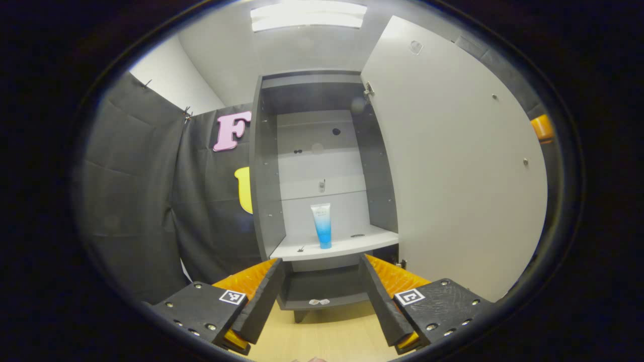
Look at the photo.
1. For this image, determine the depth of the point at x=445, y=241. A rough figure will do. Use a full sentence.
The camera is separated from the point at x=445, y=241 by 0.22 m.
2. Compare the depth of the point at x=293, y=106 and the grey cabinet at x=264, y=165; which is closer to the camera? Use a full sentence.
In the comparison between the point at x=293, y=106 and the grey cabinet at x=264, y=165, the closer to the camera is the grey cabinet at x=264, y=165.
3. how far the grey cabinet at x=264, y=165 from the point at x=293, y=106
A rough figure will do. Use a full sentence.
Going straight from the grey cabinet at x=264, y=165 to the point at x=293, y=106 covers 0.41 m.
4. How far away does the point at x=266, y=277 sit from the point where this was shot? A rough figure will do. Use a full sentence.
The range from the camera to the point at x=266, y=277 is 0.10 m.
5. Please give distance of the point at x=266, y=277 from the point at x=414, y=248. A rough figure will do. Use a full sentence.
The distance separating the point at x=266, y=277 and the point at x=414, y=248 is roughly 0.36 m.
6. distance from camera to the point at x=400, y=79? A rough figure will do. Use a full sentence.
The distance between the lens and the point at x=400, y=79 is 0.28 m.
7. Estimate, in the real 3D scene, the distance from the point at x=437, y=200 to the point at x=400, y=79. A rough figure will do. Use a full sentence.
Measured in 3D, the distance from the point at x=437, y=200 to the point at x=400, y=79 is 0.33 m.
8. Give me the depth of the point at x=341, y=301. A rough figure will do. Use a full sentence.
As far as I can tell, the point at x=341, y=301 is 0.36 m from the camera.
